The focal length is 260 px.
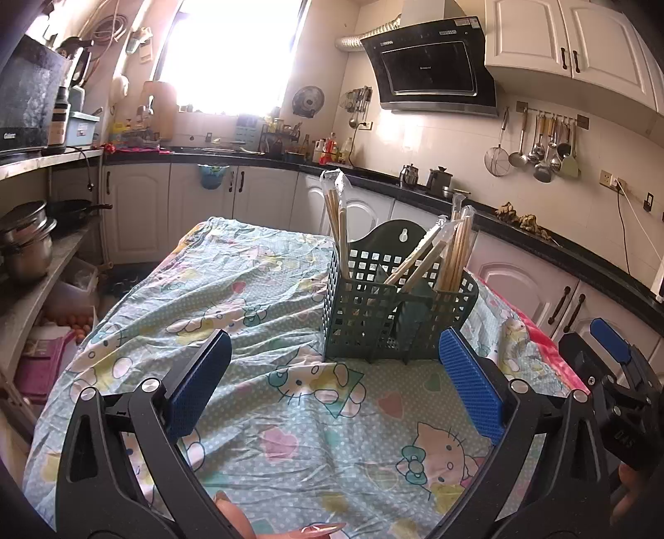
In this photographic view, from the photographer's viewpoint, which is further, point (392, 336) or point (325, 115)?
point (325, 115)

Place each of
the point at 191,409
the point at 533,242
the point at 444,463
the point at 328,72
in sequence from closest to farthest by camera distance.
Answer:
the point at 191,409 → the point at 444,463 → the point at 533,242 → the point at 328,72

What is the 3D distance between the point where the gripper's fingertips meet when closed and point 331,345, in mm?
163

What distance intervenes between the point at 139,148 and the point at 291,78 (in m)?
1.382

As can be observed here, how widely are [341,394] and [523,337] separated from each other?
0.392 meters

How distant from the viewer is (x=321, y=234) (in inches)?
58.09

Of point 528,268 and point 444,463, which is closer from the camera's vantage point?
point 444,463

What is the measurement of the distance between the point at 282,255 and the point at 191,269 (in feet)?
0.652

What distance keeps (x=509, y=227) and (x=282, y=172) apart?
52.32 inches

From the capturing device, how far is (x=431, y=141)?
55.07 inches

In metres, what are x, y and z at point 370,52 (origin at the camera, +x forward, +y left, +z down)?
(1.315, -0.269, -1.473)

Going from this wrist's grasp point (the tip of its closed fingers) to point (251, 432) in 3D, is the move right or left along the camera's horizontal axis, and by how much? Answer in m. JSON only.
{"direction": "left", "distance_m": 0.068}

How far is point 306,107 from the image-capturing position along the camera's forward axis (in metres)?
1.903

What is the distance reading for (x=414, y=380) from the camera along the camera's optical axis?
0.268 meters

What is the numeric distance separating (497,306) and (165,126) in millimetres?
2087

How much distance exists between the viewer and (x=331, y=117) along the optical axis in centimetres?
206.3

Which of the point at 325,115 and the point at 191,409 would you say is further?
the point at 325,115

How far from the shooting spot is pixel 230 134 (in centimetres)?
168.9

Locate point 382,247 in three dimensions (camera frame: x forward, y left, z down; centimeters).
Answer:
(31.7, -6.4, -2.1)

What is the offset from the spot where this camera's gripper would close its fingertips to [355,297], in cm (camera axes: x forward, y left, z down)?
(12.9, -2.5, -0.1)

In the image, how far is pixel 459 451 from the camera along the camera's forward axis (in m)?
0.176

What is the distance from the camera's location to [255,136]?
1.805 meters

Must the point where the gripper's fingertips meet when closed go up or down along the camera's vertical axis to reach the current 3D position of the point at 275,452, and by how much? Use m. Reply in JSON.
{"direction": "down", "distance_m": 0.118}

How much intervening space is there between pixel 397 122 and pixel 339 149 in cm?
59.4

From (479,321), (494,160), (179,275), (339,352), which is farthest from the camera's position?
(494,160)

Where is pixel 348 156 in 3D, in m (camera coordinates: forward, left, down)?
(1.896, -0.134, -0.848)

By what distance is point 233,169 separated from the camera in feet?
4.412
